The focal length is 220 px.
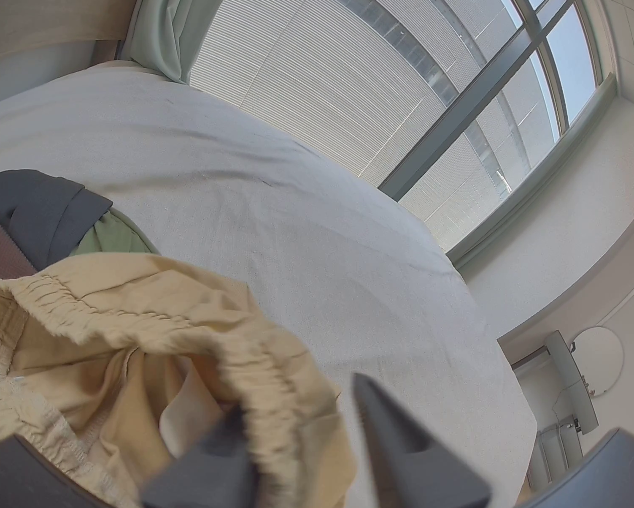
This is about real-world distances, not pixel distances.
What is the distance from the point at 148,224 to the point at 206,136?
332 millimetres

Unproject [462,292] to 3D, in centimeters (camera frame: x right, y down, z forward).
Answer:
(70.2, 17.6, 92.5)

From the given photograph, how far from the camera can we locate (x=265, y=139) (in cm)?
65.6

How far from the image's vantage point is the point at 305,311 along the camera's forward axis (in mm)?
277

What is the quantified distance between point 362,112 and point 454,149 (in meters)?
0.66

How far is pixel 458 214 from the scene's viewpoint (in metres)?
1.58

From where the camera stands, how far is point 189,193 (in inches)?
11.31

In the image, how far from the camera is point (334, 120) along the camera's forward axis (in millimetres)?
1066

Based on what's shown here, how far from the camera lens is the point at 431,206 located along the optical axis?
4.874ft

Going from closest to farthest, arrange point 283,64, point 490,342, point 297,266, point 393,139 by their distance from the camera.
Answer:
1. point 297,266
2. point 490,342
3. point 283,64
4. point 393,139

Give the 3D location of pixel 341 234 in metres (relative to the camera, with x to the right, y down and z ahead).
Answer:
(0.055, -0.045, 0.499)

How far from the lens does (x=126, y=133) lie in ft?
0.90

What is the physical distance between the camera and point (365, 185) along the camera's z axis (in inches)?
42.18

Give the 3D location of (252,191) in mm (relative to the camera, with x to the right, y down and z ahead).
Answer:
(-120, -118, 393)

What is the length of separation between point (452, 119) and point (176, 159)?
143.3 cm

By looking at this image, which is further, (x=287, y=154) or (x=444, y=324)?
(x=287, y=154)

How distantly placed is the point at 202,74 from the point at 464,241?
84.12 inches

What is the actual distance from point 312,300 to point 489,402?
56.7 centimetres

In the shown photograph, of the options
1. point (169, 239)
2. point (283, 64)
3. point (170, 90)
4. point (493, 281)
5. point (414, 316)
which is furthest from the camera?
point (493, 281)

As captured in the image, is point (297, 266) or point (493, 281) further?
point (493, 281)

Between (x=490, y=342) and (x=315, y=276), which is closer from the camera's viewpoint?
(x=315, y=276)

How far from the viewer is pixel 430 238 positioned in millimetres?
1253

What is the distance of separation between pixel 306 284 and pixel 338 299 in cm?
5.8
